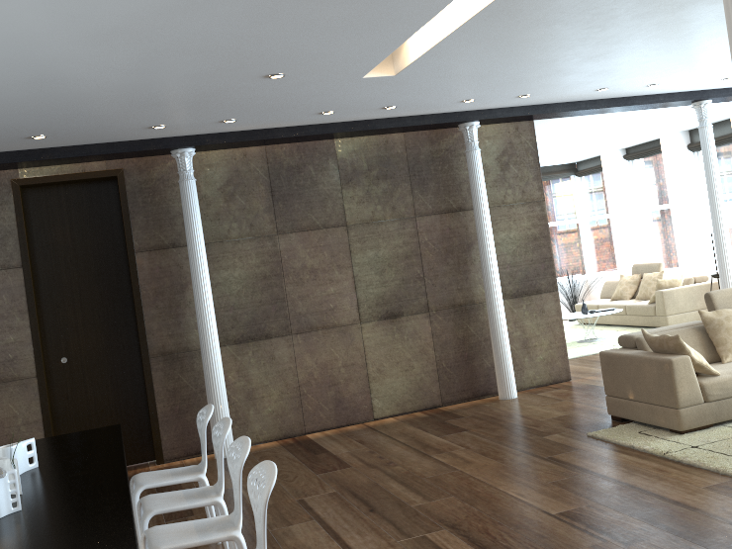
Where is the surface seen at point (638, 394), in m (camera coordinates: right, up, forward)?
(2.15, -0.94, 6.91)

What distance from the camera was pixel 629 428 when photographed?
272 inches

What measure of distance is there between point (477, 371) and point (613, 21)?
4446 millimetres

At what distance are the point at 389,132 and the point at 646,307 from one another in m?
6.04

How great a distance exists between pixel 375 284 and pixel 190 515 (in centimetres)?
339

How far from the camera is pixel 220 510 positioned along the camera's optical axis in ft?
16.1

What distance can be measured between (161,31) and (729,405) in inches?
191

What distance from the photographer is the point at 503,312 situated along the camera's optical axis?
29.9 feet

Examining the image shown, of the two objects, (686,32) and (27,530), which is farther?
(686,32)

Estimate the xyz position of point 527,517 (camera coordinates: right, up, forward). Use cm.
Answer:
(95, -142, 517)

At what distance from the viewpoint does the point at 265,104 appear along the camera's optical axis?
7.11 meters

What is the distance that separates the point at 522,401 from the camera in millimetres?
8856

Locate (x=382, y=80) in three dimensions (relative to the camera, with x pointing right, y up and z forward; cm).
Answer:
(13, 151, 679)

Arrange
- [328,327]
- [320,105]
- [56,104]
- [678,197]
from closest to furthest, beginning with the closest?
[56,104] → [320,105] → [328,327] → [678,197]

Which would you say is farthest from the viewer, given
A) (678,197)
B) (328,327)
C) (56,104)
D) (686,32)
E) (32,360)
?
(678,197)

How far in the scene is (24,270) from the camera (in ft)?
26.5

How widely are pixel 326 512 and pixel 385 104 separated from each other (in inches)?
146

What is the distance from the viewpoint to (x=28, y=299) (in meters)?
8.07

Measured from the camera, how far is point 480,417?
27.3 ft

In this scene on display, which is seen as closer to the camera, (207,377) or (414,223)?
(207,377)

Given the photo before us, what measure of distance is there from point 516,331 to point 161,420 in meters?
3.78

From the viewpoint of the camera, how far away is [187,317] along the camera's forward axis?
8469mm

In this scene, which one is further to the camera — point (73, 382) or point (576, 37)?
point (73, 382)
